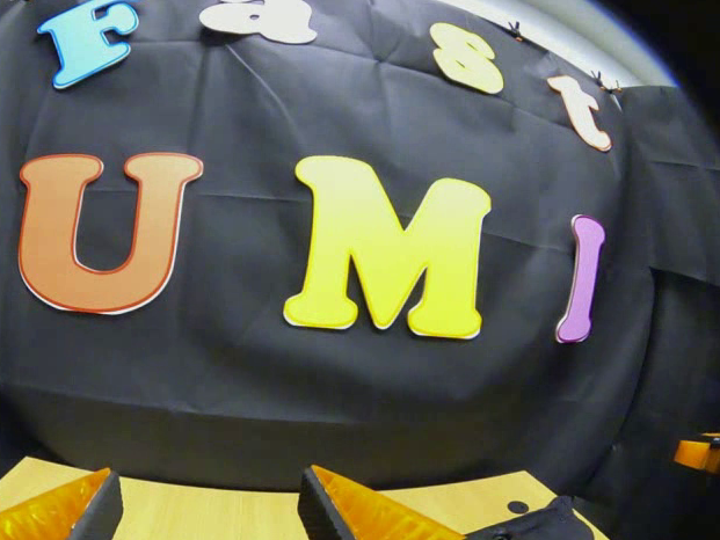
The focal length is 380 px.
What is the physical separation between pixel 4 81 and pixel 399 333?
0.891m

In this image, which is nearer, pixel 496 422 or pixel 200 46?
pixel 200 46

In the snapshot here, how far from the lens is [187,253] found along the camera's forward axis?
491 millimetres

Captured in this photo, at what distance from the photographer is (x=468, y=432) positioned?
631mm

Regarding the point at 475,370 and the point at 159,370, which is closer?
the point at 159,370

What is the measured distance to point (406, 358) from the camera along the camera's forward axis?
1.869 ft

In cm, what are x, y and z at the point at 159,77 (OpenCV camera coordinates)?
(-29.5, -40.1, 49.9)

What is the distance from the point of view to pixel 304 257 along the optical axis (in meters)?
0.540

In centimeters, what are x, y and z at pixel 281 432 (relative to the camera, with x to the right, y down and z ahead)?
(-10.7, 28.0, 50.6)

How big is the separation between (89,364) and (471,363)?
624 mm

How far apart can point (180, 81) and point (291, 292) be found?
45.0 centimetres

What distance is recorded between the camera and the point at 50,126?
43.3 cm

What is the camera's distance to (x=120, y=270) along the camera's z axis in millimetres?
454

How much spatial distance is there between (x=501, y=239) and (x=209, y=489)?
2.299 feet

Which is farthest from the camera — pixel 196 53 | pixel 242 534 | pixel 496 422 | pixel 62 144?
pixel 496 422

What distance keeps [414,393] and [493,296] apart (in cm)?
23.2

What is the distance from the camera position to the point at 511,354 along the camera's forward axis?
25.44 inches

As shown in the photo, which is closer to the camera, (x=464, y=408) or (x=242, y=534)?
(x=242, y=534)

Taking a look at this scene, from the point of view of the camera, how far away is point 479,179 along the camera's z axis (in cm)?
63.1

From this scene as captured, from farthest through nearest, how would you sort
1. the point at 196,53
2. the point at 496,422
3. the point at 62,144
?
the point at 496,422 > the point at 196,53 > the point at 62,144

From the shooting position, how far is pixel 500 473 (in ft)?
2.271

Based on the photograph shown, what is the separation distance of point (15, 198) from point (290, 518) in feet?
2.482

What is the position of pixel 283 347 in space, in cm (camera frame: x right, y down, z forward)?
(-10.8, 12.6, 51.7)
